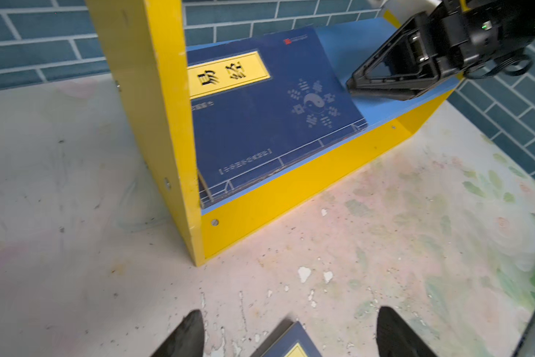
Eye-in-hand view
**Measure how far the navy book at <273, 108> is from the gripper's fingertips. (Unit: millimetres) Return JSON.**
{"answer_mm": 196}

